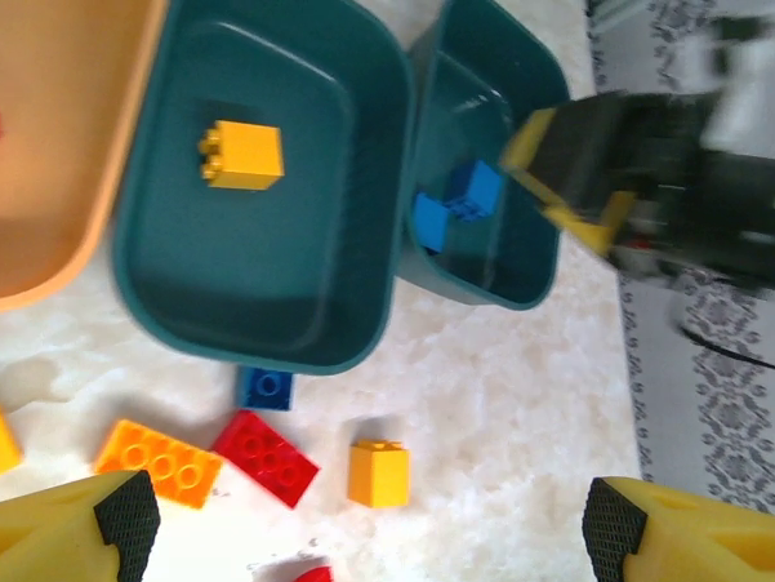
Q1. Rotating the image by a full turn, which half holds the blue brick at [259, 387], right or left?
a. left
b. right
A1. a

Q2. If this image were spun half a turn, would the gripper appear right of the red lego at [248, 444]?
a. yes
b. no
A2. b

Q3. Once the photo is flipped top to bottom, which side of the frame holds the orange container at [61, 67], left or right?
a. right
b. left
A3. b

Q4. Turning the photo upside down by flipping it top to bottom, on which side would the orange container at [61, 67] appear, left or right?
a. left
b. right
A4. a

